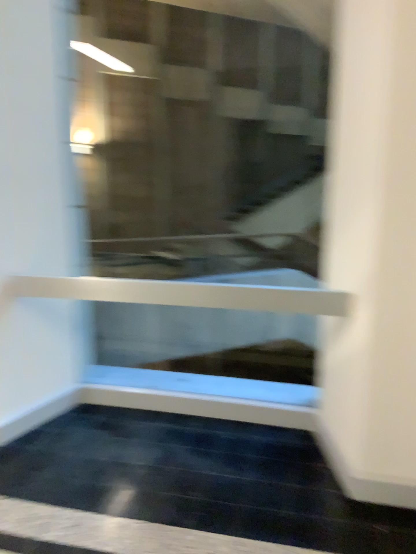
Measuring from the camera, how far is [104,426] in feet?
9.25

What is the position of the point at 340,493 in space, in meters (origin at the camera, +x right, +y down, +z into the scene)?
(0.63, 1.05, 2.23)

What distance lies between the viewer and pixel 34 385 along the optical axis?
2.83 m

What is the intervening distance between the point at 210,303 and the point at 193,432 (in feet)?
2.81

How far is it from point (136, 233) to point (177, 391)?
204 centimetres

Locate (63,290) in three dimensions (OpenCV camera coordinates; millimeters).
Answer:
(-810, 81, 2566)

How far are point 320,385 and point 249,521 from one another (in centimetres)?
116

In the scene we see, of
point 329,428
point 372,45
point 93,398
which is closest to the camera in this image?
point 372,45

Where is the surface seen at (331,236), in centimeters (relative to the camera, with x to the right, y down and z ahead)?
(64, -21, 243)

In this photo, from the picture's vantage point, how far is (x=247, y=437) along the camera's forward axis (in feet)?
8.84

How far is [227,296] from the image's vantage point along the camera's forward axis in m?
2.36

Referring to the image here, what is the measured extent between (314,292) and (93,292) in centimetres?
118

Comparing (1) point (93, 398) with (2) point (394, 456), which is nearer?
(2) point (394, 456)

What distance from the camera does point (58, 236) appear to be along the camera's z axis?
3012 millimetres

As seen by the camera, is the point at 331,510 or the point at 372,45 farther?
the point at 331,510

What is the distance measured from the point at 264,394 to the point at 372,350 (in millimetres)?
1053

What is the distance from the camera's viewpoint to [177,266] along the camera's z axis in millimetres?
4832

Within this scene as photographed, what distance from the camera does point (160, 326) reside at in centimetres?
473

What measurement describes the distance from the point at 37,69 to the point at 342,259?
2.00 m

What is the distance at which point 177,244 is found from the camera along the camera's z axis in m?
4.73

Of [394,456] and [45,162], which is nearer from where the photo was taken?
[394,456]

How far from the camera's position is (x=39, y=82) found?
2.65 metres

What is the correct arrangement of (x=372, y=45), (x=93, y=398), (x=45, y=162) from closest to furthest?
(x=372, y=45) < (x=45, y=162) < (x=93, y=398)
